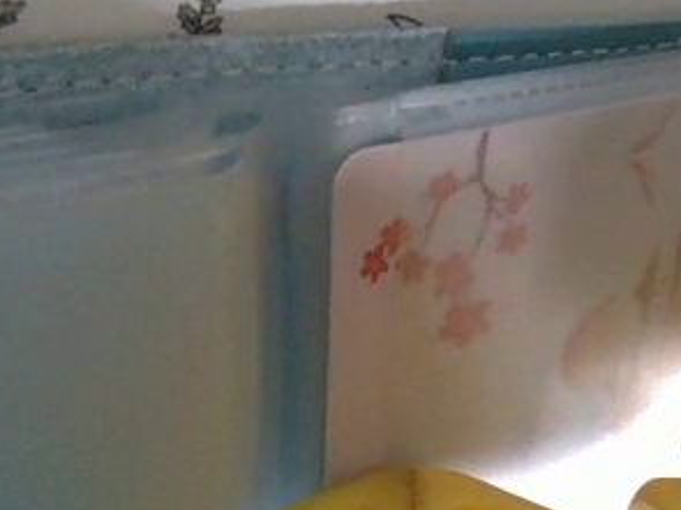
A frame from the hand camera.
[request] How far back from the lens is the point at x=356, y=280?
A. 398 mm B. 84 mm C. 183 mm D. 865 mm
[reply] B. 84 mm
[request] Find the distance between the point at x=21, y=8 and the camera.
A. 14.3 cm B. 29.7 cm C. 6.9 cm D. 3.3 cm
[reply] C. 6.9 cm
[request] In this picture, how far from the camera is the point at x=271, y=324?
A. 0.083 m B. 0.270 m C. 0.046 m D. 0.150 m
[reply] A. 0.083 m
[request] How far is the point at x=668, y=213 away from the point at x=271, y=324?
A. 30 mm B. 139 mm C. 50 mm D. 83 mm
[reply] C. 50 mm
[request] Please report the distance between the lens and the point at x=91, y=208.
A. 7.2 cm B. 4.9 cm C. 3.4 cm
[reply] A. 7.2 cm
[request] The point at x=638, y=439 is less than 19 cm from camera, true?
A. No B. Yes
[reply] B. Yes
